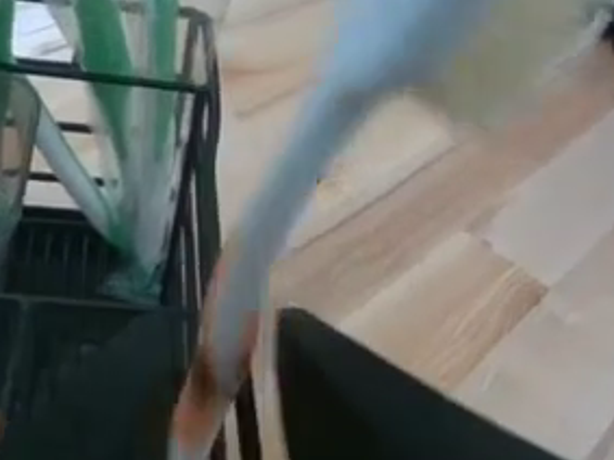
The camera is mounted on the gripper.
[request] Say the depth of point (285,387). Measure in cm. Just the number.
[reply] 9.7
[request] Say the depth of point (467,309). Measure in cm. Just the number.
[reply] 28.4
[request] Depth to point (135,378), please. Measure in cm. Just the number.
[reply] 7.7
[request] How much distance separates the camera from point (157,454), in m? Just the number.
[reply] 0.076
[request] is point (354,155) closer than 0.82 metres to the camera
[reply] yes
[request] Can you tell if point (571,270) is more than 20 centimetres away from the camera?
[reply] yes
